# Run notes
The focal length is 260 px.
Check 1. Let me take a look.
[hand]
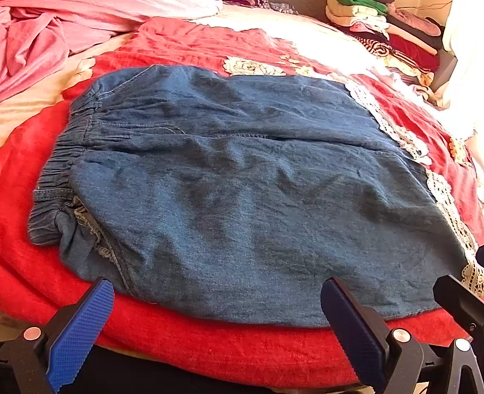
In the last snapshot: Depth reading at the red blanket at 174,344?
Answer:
143 mm
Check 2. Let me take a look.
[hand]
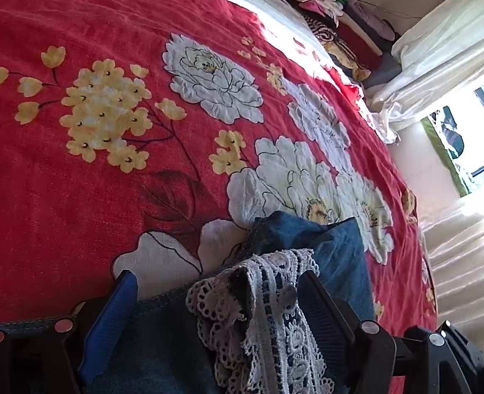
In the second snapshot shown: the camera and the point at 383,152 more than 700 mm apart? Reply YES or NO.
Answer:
NO
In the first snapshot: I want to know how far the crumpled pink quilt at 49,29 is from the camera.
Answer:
354 mm
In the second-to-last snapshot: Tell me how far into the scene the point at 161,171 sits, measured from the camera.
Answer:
204 mm
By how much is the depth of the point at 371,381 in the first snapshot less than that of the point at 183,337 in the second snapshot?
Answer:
36 mm
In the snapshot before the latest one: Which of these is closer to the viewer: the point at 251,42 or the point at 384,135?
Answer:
the point at 384,135
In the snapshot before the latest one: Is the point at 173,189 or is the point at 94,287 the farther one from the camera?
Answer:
the point at 173,189
